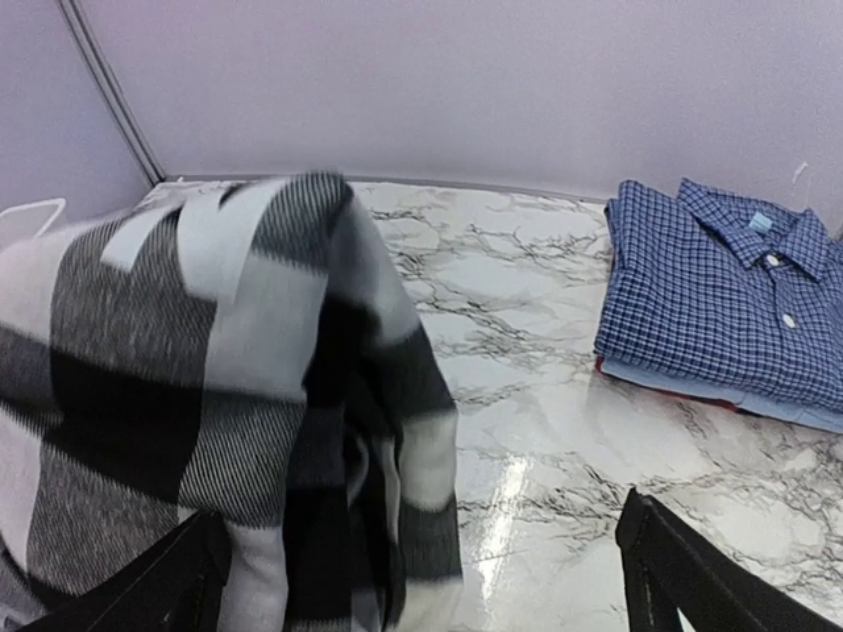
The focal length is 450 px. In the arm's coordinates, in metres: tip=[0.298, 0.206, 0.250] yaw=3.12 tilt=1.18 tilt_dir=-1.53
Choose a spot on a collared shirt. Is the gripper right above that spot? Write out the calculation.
Collared shirt: pixel (725, 296)
Going straight down, the gripper lands at: (437, 570)
Gap right in the picture: about 0.223 m
Gap up in the picture: about 0.179 m
Picture right, in the arm's axes = (cos(yaw), sin(yaw)) = (cos(3.12), sin(3.12)) = (-1.000, 0.022)
Picture up, in the arm's axes = (-sin(yaw), cos(yaw)) = (-0.022, -1.000)
Move = gap right * picture right + gap up * picture up = 0.223 * (-1.000, 0.022) + 0.179 * (-0.022, -1.000) = (-0.227, -0.174) m
New position = tip + move = (0.298, 0.206) + (-0.227, -0.174) = (0.071, 0.032) m
Distance to move = sqrt((-0.227)^2 + (-0.174)^2) = 0.286 m
Lined up (within 0.02 m)? 0.286 >= 0.02, so no
